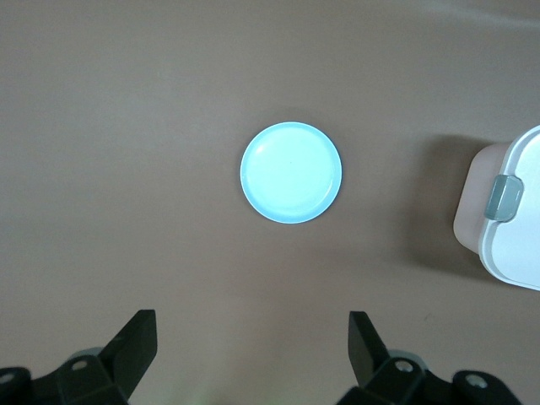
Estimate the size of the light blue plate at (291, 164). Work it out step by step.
True size ~ 18.4 cm
Edges: (291, 122), (291, 223)
Apparent size = 223 - 122 = 101 px
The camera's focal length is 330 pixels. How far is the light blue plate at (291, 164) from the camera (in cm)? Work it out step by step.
Depth = focal length * true size / apparent size = 330 * 18.4 / 101 = 60.1 cm
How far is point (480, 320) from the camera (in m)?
0.64
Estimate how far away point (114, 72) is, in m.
0.60
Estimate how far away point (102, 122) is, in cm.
61.5
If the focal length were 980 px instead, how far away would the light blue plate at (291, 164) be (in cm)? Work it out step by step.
Depth = focal length * true size / apparent size = 980 * 18.4 / 101 = 178.5 cm
